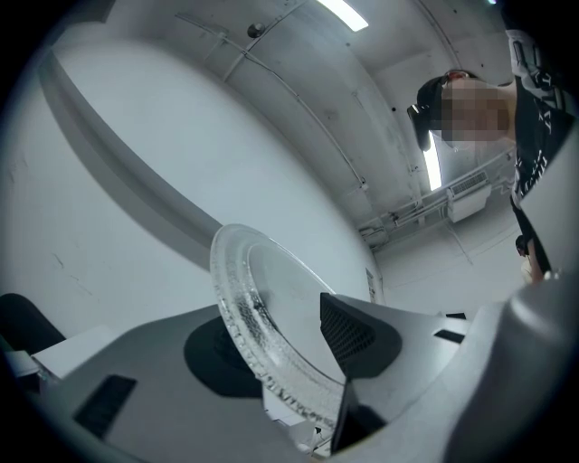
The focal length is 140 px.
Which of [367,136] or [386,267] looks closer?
[367,136]

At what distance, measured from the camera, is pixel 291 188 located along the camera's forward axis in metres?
1.141

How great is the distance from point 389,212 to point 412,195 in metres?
0.536

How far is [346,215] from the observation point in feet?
7.441

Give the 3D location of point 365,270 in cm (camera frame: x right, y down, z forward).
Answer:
(115.9, 64.5, 192.3)

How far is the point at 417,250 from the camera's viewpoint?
7.382 feet

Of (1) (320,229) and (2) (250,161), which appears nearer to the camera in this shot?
(2) (250,161)

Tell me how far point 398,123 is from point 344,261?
2.024 metres

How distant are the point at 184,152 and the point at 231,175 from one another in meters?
0.269

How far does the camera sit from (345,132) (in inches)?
61.90

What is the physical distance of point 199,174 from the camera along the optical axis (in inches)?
21.14

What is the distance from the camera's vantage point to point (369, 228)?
246.5 cm

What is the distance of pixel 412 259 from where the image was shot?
2.235 meters

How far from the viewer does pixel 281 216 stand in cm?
87.9

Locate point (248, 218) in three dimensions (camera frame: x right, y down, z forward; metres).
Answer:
(-0.215, -0.056, 0.665)

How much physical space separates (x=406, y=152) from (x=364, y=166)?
2.355ft

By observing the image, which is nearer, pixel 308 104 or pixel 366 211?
pixel 308 104

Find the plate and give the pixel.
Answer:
[270,297]
